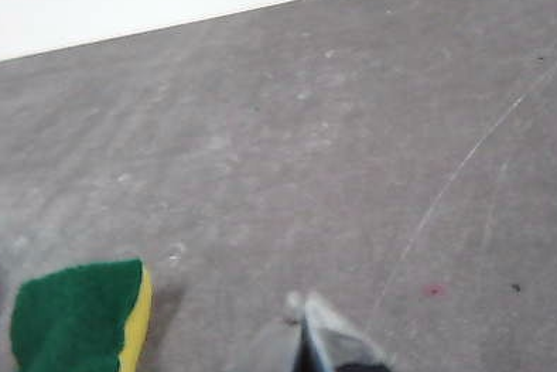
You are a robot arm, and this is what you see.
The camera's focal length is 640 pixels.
How far off is the sponge from whoever took this picture? Roughly is fine.

Approximately 296 millimeters.

How do I reposition the tool tip sideways and up or down so it's aimed at the sponge? Roughly is fine.

103 millimeters to the left, 89 millimeters down.

